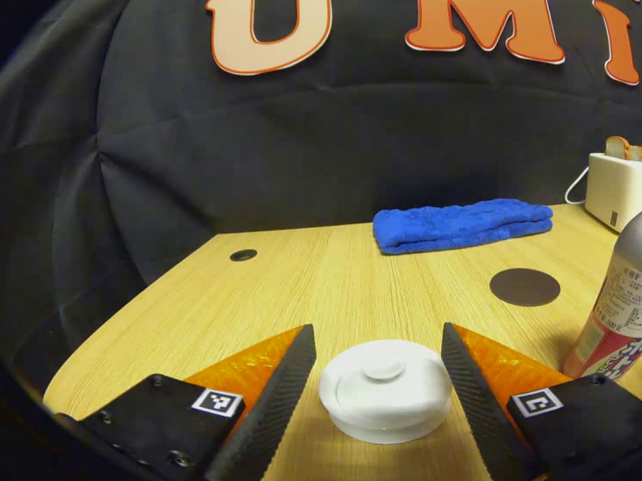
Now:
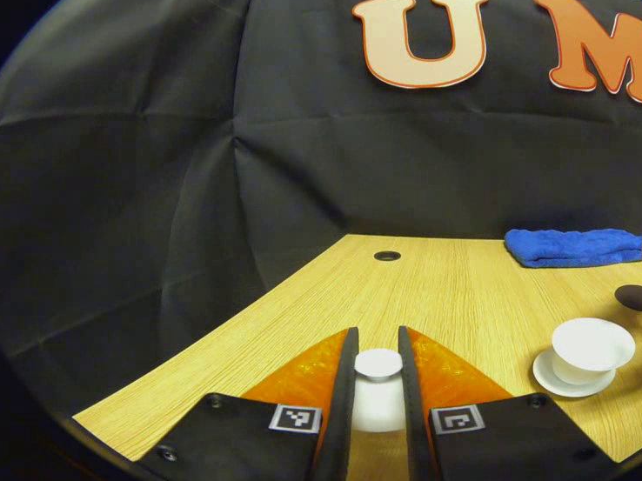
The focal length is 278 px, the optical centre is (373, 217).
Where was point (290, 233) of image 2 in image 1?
[162, 241]
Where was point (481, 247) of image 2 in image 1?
[345, 234]
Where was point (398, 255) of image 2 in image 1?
[255, 253]
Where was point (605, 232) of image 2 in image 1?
[493, 203]
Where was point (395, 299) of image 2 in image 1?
[227, 306]
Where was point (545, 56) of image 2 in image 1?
[403, 19]
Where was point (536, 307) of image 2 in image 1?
[381, 306]
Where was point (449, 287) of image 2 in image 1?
[288, 287]
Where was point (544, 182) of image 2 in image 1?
[408, 157]
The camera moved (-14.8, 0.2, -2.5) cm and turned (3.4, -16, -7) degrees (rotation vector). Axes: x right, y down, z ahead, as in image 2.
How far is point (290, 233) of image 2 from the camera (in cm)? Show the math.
Same point in image 1: (162, 241)
Lens distortion: too large to triangulate
Depth ~ 69.2 cm
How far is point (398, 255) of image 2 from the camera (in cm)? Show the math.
Same point in image 1: (255, 253)
Lens distortion: too large to triangulate
Depth ~ 55.6 cm
